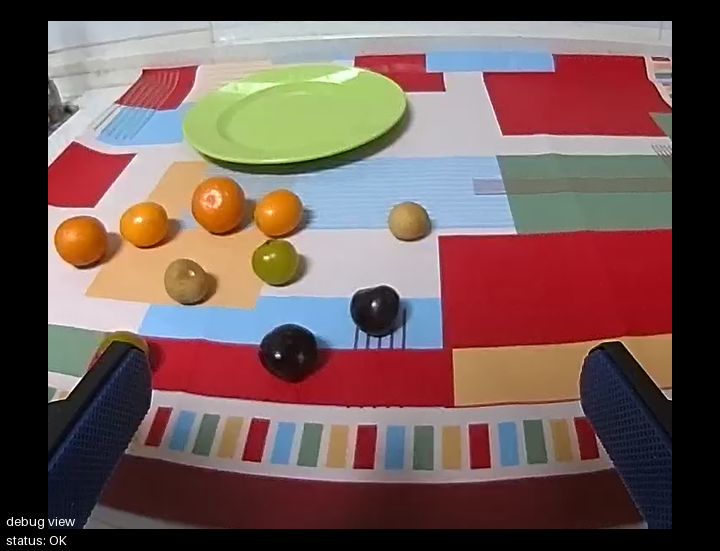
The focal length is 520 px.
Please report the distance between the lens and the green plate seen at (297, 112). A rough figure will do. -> 51 centimetres
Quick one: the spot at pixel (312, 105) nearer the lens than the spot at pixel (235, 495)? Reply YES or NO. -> NO
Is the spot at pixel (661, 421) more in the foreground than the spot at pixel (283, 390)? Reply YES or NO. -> YES
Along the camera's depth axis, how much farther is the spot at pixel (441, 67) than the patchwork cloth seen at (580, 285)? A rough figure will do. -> 26 centimetres
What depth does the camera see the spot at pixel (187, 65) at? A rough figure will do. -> 61 centimetres
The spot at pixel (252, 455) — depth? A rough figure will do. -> 24 centimetres
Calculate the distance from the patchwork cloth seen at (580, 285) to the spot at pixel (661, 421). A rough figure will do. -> 25 centimetres
